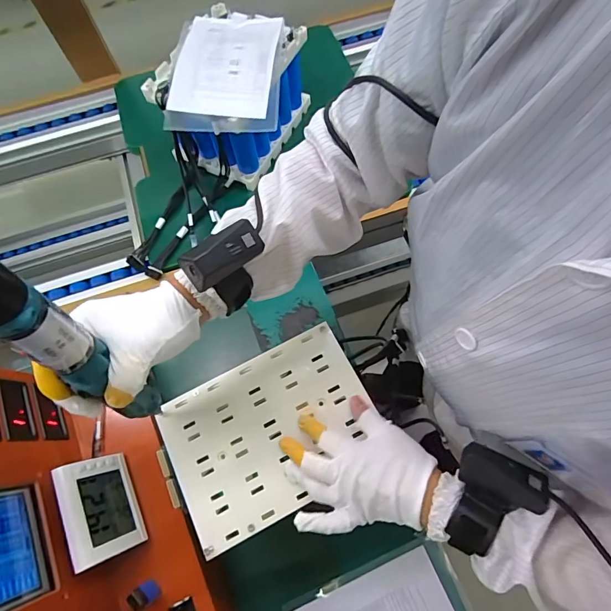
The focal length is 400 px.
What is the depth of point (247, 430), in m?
0.463
